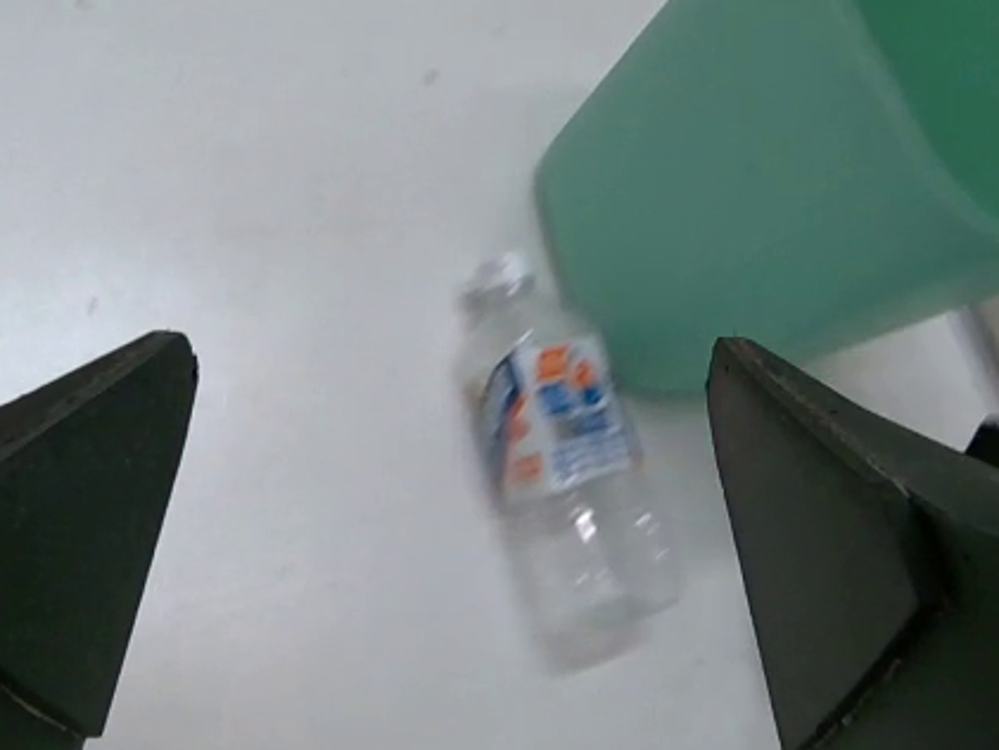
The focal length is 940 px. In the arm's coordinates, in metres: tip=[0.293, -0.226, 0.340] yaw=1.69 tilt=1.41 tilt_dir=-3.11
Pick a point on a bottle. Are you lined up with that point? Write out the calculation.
Bottle: pixel (587, 539)
Spot straight below the gripper: (126, 610)
Gap right in the image ≈ 0.209 m
Gap up in the image ≈ 0.043 m
Image right, in the arm's axes = (cos(yaw), sin(yaw)) = (cos(1.69), sin(1.69)) = (-0.119, 0.993)
Image up, in the arm's axes = (-sin(yaw), cos(yaw)) = (-0.993, -0.119)
Move = gap right × image right + gap up × image up = 0.209 × (-0.119, 0.993) + 0.043 × (-0.993, -0.119) = (-0.068, 0.202) m
New position = tip + move = (0.293, -0.226) + (-0.068, 0.202) = (0.225, -0.024) m
Length of the move = √((-0.068)² + 0.202²) = 0.213 m
Lined up (within 0.02 m)? 0.213 ≥ 0.02, so no
